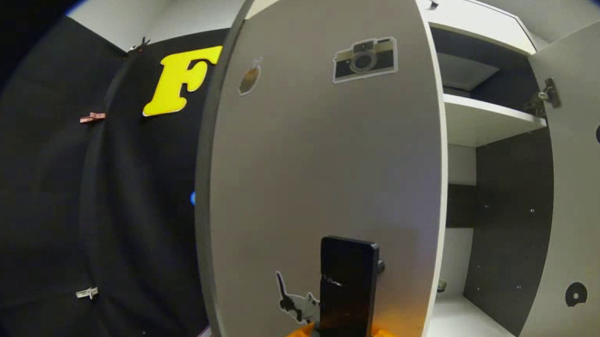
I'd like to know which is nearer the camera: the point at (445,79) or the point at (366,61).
The point at (366,61).
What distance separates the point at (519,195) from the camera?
Looks like 13.4 inches.
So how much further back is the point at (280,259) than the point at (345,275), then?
It's 2.8 inches farther away.
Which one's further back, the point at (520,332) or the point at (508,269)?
I think the point at (508,269).
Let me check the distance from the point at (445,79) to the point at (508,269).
About 20.8 inches apart.
